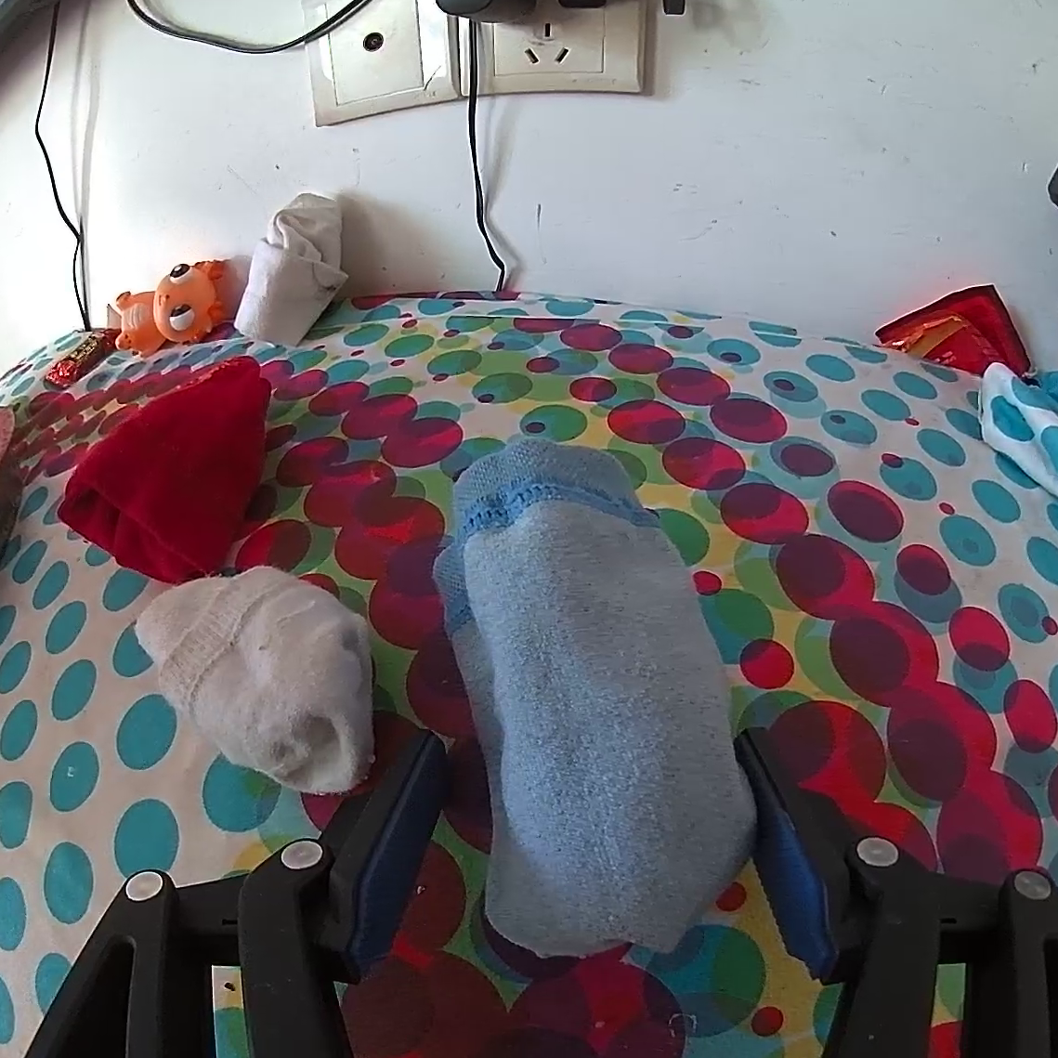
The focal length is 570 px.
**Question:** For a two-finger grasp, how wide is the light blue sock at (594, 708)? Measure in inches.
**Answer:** 1.9 inches.

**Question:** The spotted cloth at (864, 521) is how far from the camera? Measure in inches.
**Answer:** 6.8 inches.

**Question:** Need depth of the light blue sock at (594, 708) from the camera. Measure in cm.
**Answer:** 8.9 centimeters.

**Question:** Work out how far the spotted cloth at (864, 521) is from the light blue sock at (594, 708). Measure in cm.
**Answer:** 13.0 centimeters.

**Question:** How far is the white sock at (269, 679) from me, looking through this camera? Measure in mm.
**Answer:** 100 millimeters.

